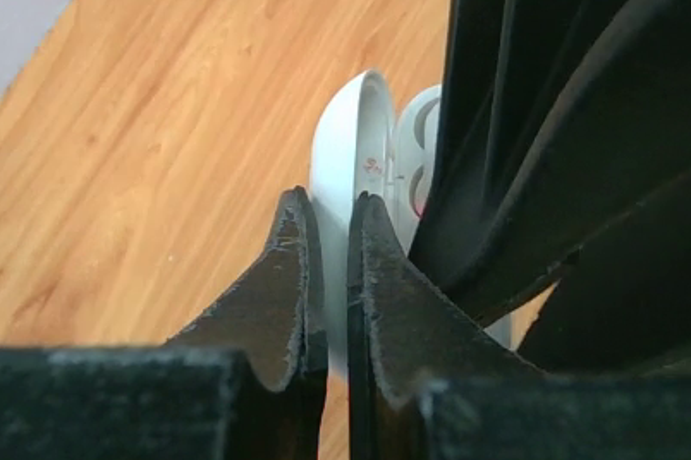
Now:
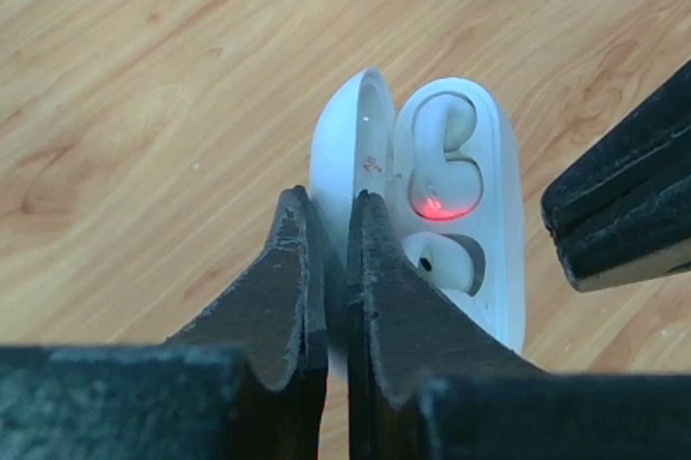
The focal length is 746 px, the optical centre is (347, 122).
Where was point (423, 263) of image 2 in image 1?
moved
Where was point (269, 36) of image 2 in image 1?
[197, 116]
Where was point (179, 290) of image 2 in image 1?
hidden
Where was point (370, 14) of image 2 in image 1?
[280, 60]
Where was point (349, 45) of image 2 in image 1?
[271, 95]
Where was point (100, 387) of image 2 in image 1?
on the gripper
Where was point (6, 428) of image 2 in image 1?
on the gripper
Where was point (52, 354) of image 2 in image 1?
on the gripper
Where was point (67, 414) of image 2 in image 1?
on the gripper
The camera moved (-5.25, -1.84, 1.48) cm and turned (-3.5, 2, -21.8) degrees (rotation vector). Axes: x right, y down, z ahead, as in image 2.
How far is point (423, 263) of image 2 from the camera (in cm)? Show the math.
Same point in image 1: it moved, so can't triangulate
Depth ≈ 14.7 cm
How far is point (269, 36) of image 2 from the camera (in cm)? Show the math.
Same point in image 1: (197, 116)
Lens distortion: small
Corrected for the turn = (197, 116) rotated by (3.5, -2, 21.8) degrees = (191, 10)
Shift in x = 191 − 269 = -78 px
Pixels from centre = 191 − 347 = -156 px
Depth = (focal length × move right − pixels from centre × move ahead) / shift = (746 × (-5.25) − (-156) × 1.48) / (-78) = (-3916.5 − (-230.88)) / (-78) = -3685.62 / (-78) = 47.3 cm
